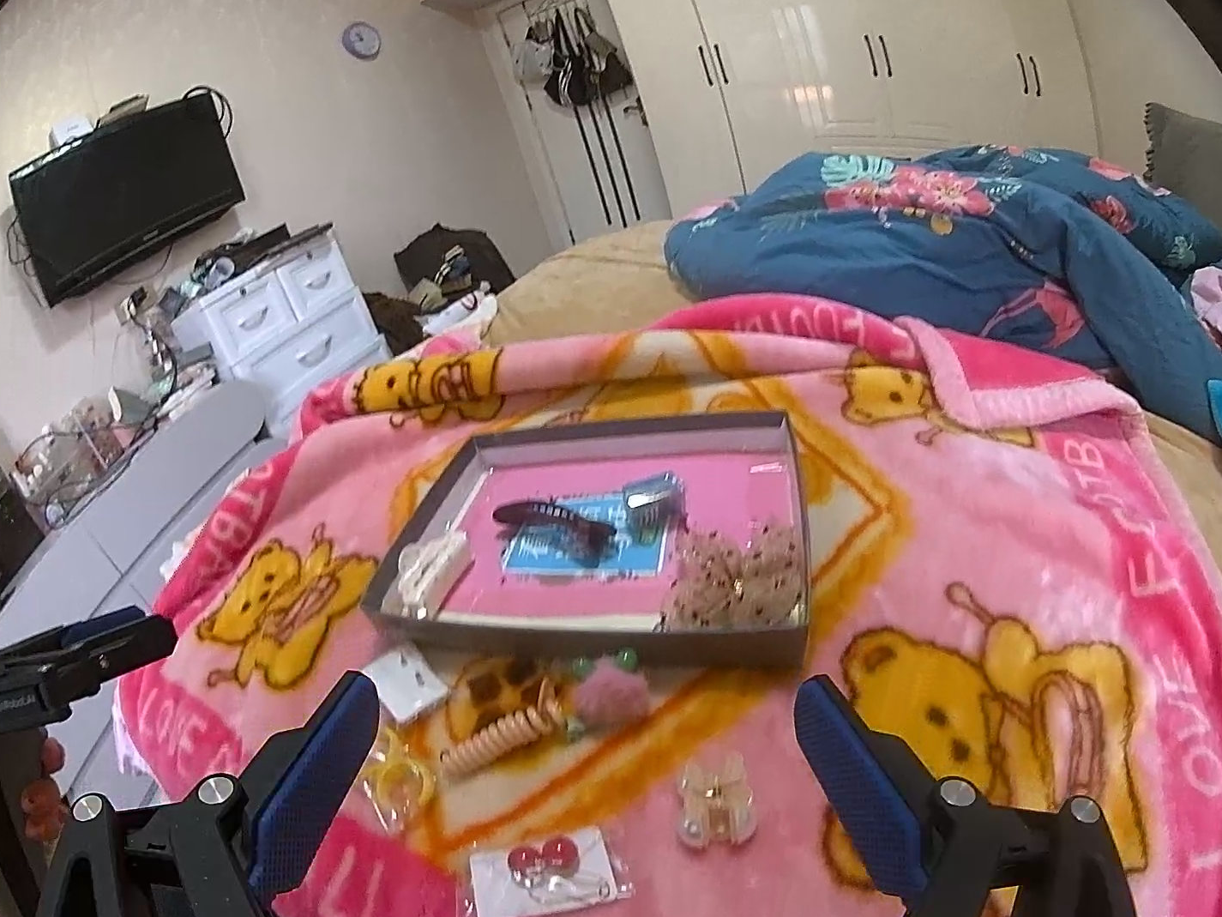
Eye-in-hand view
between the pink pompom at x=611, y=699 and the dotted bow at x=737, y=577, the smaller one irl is the pink pompom.
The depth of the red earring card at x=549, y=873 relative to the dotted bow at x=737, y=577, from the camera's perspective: closer.
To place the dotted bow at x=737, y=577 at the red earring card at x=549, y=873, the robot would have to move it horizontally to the left in the image.
